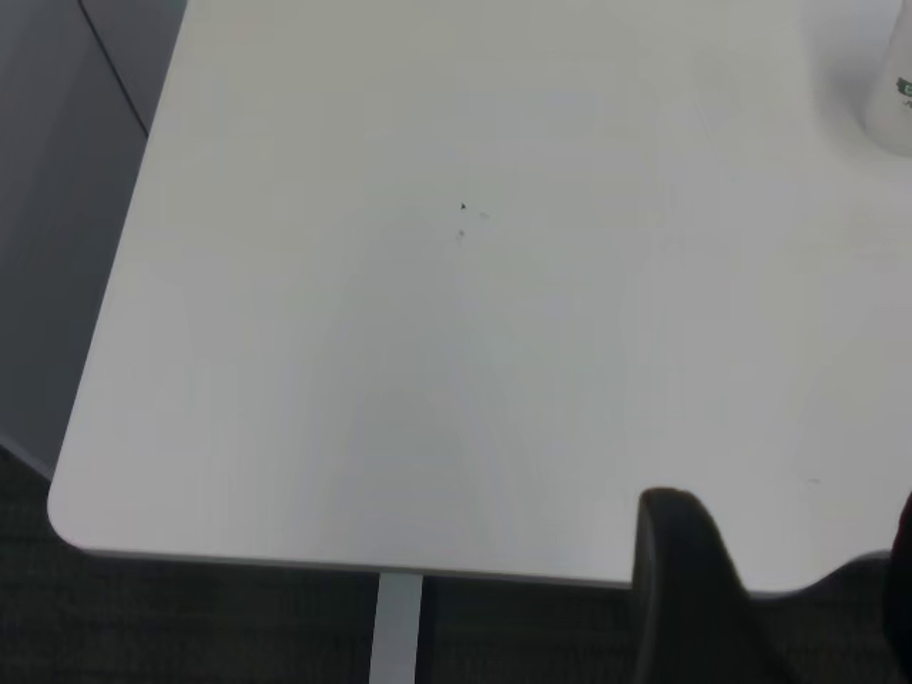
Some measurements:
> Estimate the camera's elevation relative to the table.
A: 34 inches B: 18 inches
B
